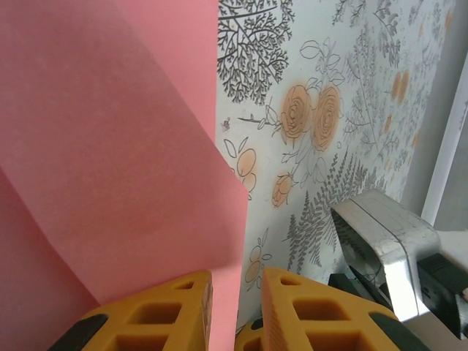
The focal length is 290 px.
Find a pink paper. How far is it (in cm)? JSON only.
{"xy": [111, 164], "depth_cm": 6.7}
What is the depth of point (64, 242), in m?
0.06
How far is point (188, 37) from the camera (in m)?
0.08
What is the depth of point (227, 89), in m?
0.10
